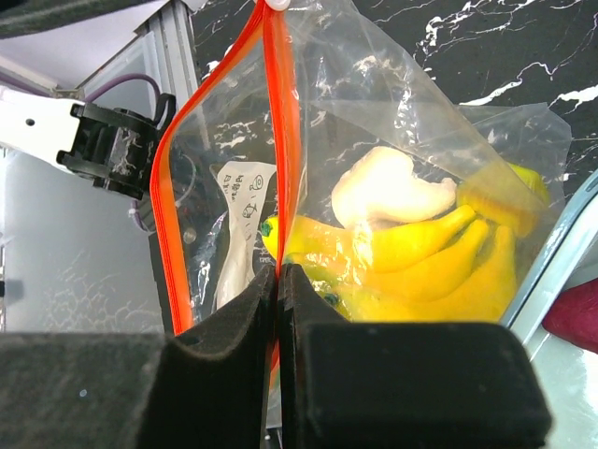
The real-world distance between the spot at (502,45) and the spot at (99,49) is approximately 614 mm.
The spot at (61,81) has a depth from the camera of 662 mm.
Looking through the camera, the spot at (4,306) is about 644 mm away.
